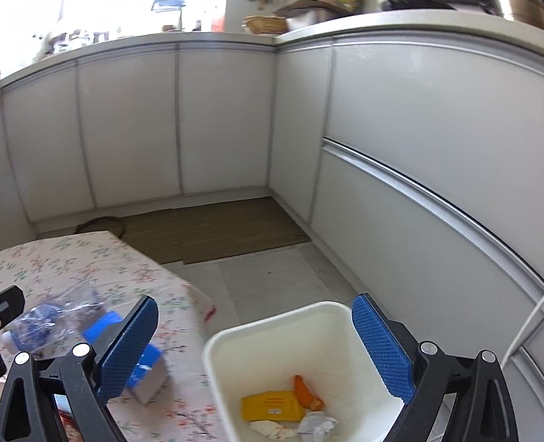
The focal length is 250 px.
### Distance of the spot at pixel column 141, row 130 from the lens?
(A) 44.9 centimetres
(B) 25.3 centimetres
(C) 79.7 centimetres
(C) 79.7 centimetres

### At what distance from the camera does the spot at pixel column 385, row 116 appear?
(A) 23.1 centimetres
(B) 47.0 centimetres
(B) 47.0 centimetres

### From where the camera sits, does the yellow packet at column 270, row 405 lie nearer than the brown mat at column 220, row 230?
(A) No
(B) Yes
(B) Yes

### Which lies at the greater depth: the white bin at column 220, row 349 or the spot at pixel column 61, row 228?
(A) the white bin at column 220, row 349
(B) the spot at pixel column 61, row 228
(B) the spot at pixel column 61, row 228

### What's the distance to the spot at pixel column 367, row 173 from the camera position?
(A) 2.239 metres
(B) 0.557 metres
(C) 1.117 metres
(B) 0.557 metres

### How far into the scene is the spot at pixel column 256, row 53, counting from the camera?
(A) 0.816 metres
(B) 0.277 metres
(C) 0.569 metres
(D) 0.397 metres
(A) 0.816 metres

